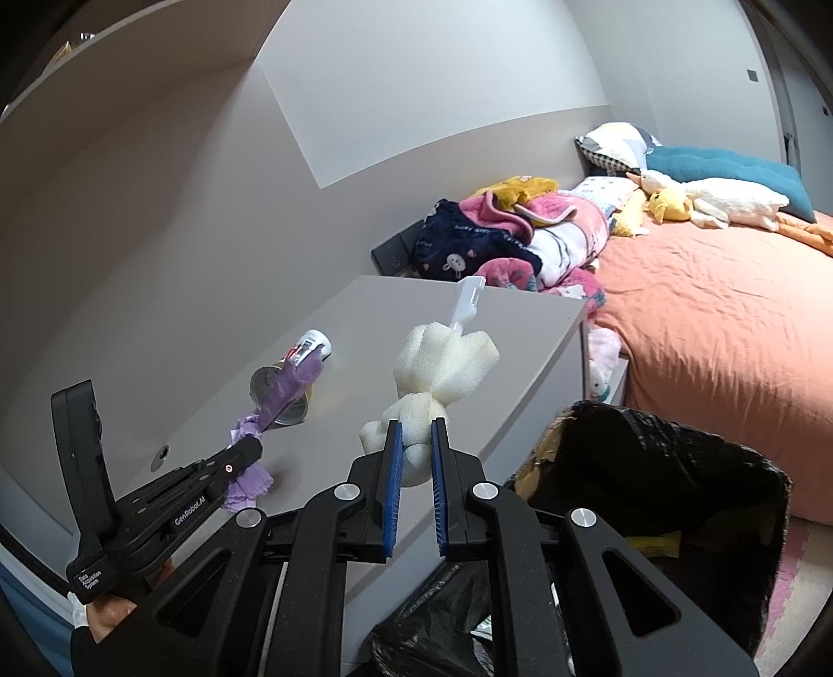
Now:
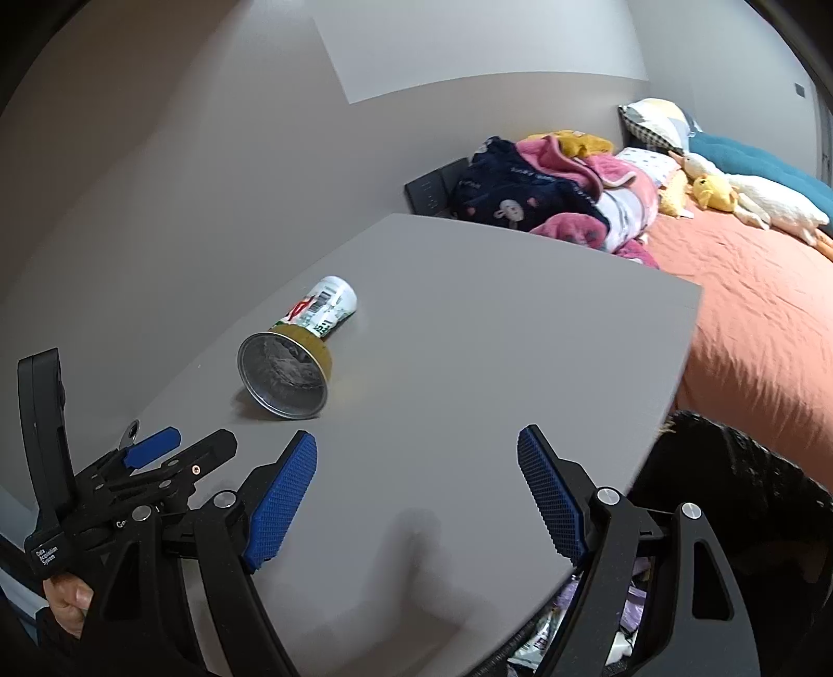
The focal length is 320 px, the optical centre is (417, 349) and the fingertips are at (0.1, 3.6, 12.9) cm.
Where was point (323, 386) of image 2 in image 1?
[305, 404]
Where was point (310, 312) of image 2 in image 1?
[298, 355]
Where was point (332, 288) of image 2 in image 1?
[312, 338]
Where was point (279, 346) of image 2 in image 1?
[277, 377]
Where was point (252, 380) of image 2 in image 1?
[260, 402]
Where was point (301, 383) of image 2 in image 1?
[292, 402]
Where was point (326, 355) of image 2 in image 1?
[306, 380]
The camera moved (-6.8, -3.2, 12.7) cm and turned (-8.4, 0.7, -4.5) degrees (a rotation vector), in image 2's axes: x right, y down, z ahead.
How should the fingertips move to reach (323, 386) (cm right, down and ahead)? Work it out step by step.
In image 1: (305, 404)
Lens distortion: small
Without the rotation = (305, 404) rotated by (8.4, -0.7, 4.5) degrees = (300, 348)
Shift in y = 348 − 386 = -38 px
Pixels from centre = 348 − 349 = -1 px
Depth = (focal length × move down − pixels from centre × move ahead) ÷ shift = (320 × (-3.2) − (-1) × 12.7) ÷ (-38) = (-1024 − (-12.7)) ÷ (-38) = -1011.3 ÷ (-38) = 26.6 cm
Right of the camera ≈ -8.2 cm
Down from the camera ≈ 3.2 cm
From the fingertips = (right, down, depth) − fingertips = (-8.2, 3.2, 26.6) − (0.1, 3.6, 12.9) = (-8.3, -0.4, 13.7) cm
Would the fingertips close on that exact spot? no
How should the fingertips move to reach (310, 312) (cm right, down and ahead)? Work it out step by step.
In image 1: (298, 355)
Lens distortion: too large to triangulate
Depth ≈ 30.3 cm
Right of the camera ≈ -10.6 cm
Down from the camera ≈ -3.7 cm
From the fingertips = (right, down, depth) − fingertips = (-10.6, -3.7, 30.3) − (0.1, 3.6, 12.9) = (-10.7, -7.3, 17.4) cm
Would the fingertips close on that exact spot? no
